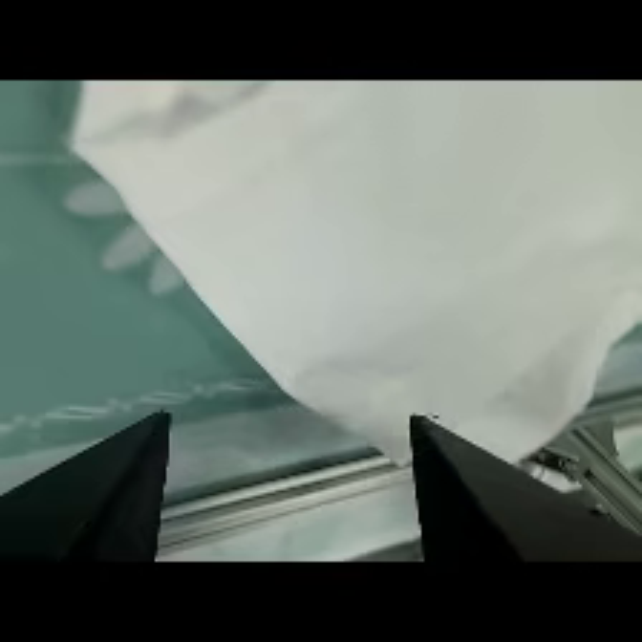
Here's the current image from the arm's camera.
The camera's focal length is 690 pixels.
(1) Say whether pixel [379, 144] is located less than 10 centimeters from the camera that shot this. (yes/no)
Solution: no
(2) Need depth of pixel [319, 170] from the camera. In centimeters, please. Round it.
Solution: About 25 centimeters.
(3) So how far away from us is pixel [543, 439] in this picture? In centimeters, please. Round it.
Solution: About 42 centimeters from the camera.
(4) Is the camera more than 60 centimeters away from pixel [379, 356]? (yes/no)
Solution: no
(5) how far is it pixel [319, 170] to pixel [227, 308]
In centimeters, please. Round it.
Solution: Straight line: 6 centimeters.
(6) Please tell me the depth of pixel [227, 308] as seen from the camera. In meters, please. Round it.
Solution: I'd estimate 0.27 meters.
